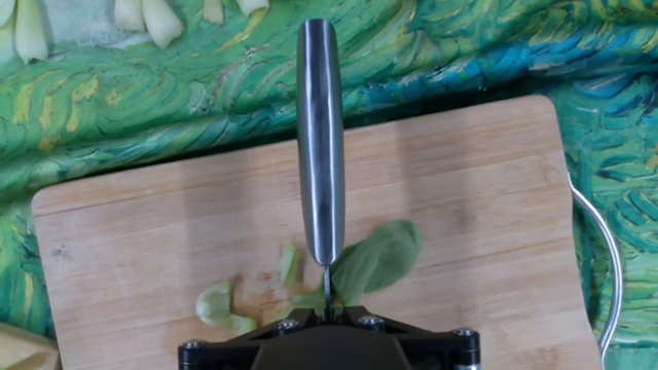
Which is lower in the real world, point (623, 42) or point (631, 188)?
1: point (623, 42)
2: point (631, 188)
2
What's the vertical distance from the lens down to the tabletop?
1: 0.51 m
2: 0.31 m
2
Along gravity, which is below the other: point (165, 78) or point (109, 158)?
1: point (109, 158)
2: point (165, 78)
2
